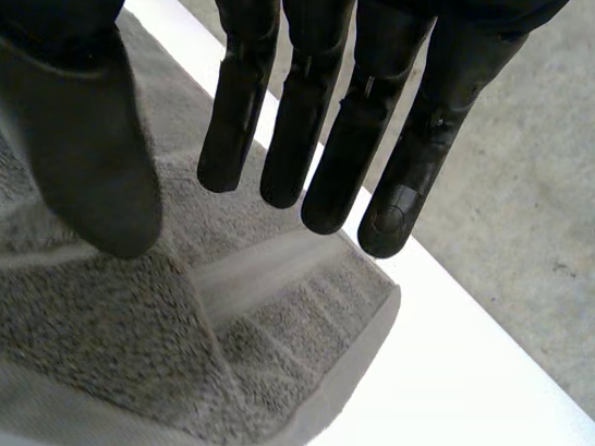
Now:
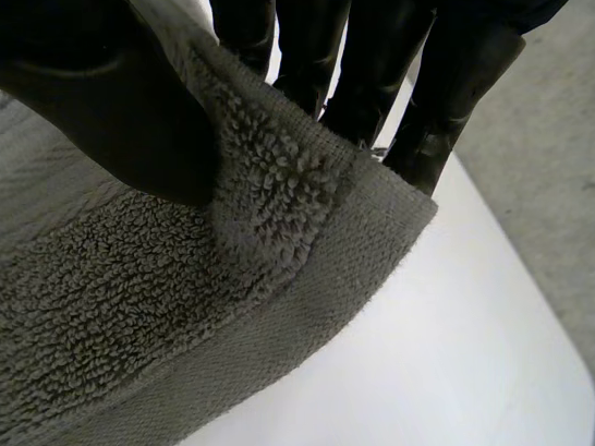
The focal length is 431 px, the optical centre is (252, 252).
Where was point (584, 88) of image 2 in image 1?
[531, 187]
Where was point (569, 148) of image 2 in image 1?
[532, 237]
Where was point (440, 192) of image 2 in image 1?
[444, 299]
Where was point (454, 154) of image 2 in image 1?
[430, 254]
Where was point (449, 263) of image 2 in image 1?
[489, 374]
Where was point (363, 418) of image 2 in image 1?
out of view
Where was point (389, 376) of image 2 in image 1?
out of view
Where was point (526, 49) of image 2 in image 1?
[473, 159]
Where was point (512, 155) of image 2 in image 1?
[483, 249]
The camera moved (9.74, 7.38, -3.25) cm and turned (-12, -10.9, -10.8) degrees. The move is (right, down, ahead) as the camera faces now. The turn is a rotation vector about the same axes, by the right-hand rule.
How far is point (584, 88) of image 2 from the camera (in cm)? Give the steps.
Same point in image 1: (531, 187)
Lens distortion: small
Without the rotation = (531, 187) rotated by (12, 10.9, 10.8) degrees = (702, 147)
Shift in x = 702 - 584 = 118 px
Pixels from centre = 702 - 252 = 450 px
Depth = (focal length * move right - pixels from centre * move ahead) / shift = (431 * 9.74 - 450 * (-3.25)) / 118 = (4197.94 - (-1462.5)) / 118 = 5660.44 / 118 = 48.0 cm
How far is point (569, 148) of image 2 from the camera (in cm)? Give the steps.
Same point in image 1: (532, 237)
Lens distortion: small
Without the rotation = (532, 237) rotated by (12, 10.9, 10.8) degrees = (680, 207)
Shift in x = 680 - 569 = 111 px
Pixels from centre = 680 - 252 = 428 px
Depth = (focal length * move right - pixels from centre * move ahead) / shift = (431 * 9.74 - 428 * (-3.25)) / 111 = (4197.94 - (-1391)) / 111 = 5588.94 / 111 = 50.4 cm
